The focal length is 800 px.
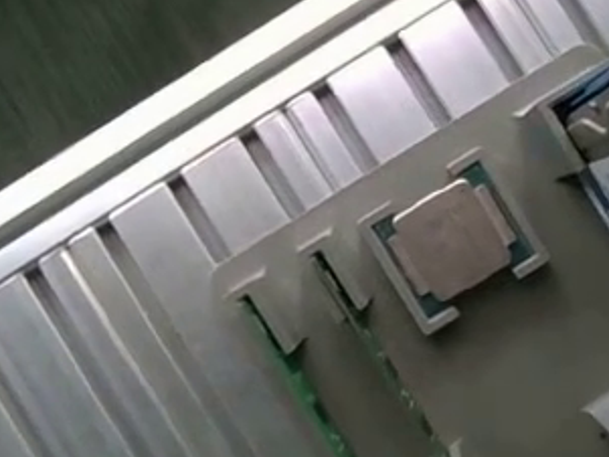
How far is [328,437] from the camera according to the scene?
341 millimetres

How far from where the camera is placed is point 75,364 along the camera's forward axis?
38.6cm

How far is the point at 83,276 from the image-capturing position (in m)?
0.386

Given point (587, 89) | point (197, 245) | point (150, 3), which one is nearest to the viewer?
point (587, 89)

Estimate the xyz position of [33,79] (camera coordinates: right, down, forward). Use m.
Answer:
(-0.415, -0.231, 1.275)

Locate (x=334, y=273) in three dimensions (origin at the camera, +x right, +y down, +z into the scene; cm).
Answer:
(1.3, 1.9, 34.0)

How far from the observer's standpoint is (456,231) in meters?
0.341

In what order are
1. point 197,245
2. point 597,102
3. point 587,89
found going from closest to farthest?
point 597,102
point 587,89
point 197,245

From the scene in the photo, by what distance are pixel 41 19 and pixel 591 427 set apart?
45.22 inches

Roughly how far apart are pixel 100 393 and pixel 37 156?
3.136ft

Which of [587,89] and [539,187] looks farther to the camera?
[539,187]

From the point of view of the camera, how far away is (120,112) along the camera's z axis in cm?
125.6

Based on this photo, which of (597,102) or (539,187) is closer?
(597,102)

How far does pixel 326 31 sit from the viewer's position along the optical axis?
1.236 ft

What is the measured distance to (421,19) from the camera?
0.366m

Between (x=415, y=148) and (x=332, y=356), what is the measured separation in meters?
0.102

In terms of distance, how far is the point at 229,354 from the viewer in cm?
37.4

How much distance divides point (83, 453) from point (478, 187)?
0.720 feet

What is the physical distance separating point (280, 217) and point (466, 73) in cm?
10.9

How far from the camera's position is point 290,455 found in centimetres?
37.0

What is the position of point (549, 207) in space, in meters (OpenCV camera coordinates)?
(0.111, -0.009, 0.350)

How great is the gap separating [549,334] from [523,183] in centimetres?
6.9
